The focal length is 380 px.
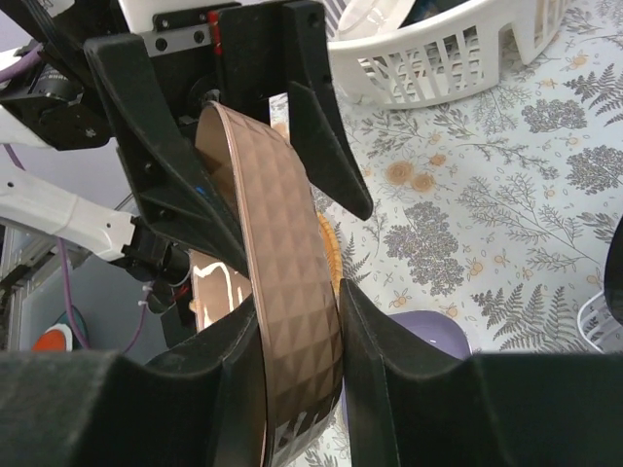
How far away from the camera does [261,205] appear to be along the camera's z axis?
4.45 inches

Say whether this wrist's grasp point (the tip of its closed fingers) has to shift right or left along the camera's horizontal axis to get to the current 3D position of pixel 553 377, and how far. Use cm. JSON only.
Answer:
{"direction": "right", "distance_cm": 2.2}

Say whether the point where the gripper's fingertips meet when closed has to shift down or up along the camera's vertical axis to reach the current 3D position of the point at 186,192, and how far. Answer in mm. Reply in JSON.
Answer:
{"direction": "up", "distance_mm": 41}

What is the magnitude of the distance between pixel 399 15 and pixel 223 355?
0.62m

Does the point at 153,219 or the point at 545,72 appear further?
the point at 545,72

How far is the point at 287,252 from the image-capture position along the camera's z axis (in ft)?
0.37

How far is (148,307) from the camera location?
0.69 metres

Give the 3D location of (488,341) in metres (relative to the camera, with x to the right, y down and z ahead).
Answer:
(0.188, 0.111, 0.404)

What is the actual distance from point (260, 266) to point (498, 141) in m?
0.48

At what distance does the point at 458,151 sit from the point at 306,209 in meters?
0.45

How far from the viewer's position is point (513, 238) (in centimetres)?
43.4

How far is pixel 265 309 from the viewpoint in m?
0.10

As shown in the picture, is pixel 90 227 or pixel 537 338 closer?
pixel 537 338

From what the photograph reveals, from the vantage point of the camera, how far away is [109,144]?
0.80m

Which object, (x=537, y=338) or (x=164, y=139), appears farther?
(x=537, y=338)

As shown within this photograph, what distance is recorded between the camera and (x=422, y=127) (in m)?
0.56

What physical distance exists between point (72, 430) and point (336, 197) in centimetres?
21.0

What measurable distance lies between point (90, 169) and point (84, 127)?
2.034ft

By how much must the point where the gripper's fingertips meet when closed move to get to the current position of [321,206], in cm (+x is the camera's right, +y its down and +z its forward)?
(1.7, -6.7, 44.2)

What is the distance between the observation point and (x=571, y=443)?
3.0 centimetres

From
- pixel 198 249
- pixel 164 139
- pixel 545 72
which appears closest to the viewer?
pixel 164 139

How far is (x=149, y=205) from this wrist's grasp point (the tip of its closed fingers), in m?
0.11

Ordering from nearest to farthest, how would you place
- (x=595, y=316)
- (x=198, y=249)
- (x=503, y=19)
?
(x=198, y=249) < (x=595, y=316) < (x=503, y=19)

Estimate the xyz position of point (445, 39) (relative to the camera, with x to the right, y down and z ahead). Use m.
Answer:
(0.157, -0.234, 0.446)

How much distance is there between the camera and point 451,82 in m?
0.51

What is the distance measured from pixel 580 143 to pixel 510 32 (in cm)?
16.1

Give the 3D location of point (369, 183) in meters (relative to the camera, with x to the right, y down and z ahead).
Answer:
(0.085, -0.080, 0.565)
